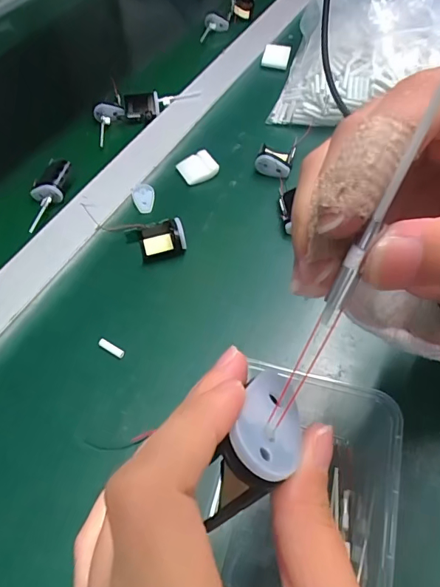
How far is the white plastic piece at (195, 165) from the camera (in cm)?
44.6
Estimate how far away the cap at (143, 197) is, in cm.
43.0
